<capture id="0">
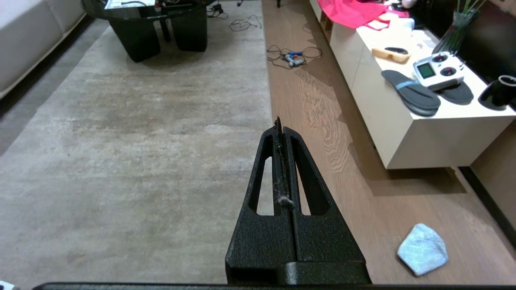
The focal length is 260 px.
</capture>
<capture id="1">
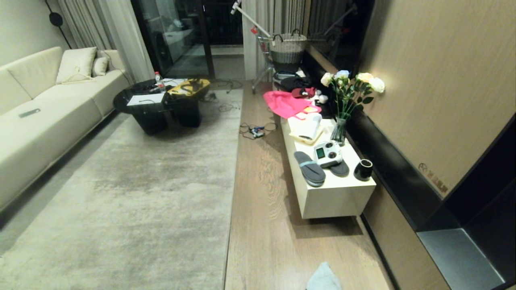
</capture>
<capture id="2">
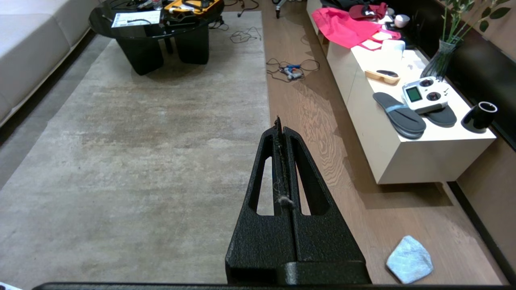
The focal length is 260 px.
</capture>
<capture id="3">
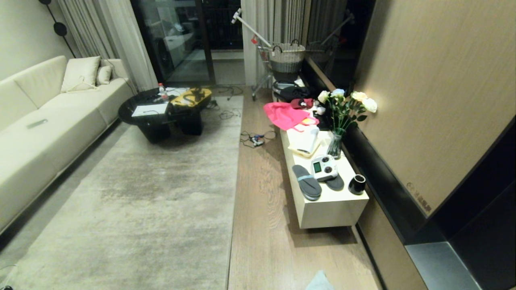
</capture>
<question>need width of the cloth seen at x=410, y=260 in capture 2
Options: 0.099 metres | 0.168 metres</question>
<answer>0.168 metres</answer>
